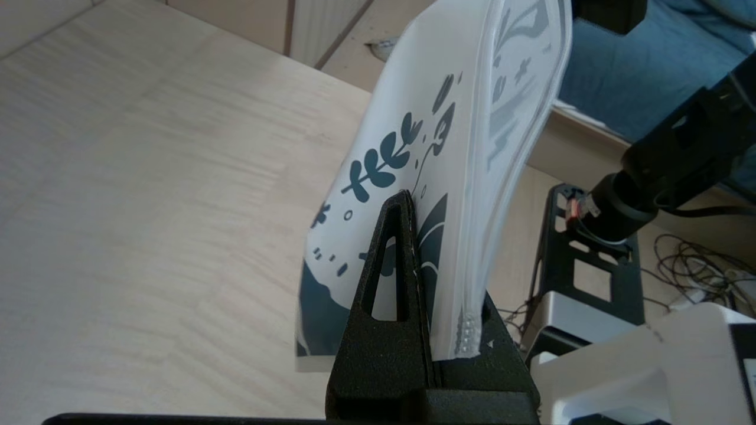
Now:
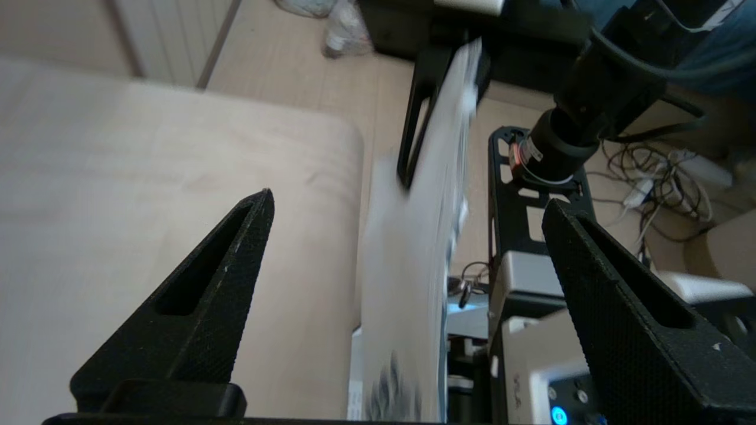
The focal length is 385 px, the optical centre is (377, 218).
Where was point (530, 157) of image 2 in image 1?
[586, 212]
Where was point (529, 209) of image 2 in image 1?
[577, 261]
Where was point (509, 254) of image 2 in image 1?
[551, 293]
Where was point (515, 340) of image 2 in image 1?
[543, 371]
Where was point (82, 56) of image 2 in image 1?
[254, 28]
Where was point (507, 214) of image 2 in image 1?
[554, 260]
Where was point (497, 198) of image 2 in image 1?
[548, 243]
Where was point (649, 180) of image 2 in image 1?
[701, 291]
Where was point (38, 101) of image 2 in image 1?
[214, 52]
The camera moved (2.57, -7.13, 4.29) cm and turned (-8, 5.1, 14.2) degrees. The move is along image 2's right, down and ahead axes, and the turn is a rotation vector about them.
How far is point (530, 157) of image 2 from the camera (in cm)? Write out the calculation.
In image 1: (586, 212)
Lens distortion: small
With the camera's turn undone = (586, 212) rotated by (8, -5.1, -14.2) degrees = (534, 114)
Shift in y = 114 - 157 = -43 px
Pixels from centre = 114 - 218 = -104 px
Depth = (focal length * move down - pixels from centre * move ahead) / shift = (385 * (-7.13) - (-104) * 4.29) / (-43) = (-2745.05 - (-446.16)) / (-43) = -2298.89 / (-43) = 53.5 cm
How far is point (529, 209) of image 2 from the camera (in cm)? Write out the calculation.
In image 1: (577, 261)
Lens distortion: small
With the camera's turn undone = (577, 261) rotated by (8, -5.1, -14.2) degrees = (534, 163)
Shift in y = 163 - 209 = -46 px
Pixels from centre = 163 - 218 = -55 px
Depth = (focal length * move down - pixels from centre * move ahead) / shift = (385 * (-7.13) - (-55) * 4.29) / (-46) = (-2745.05 - (-235.95)) / (-46) = -2509.1 / (-46) = 54.5 cm
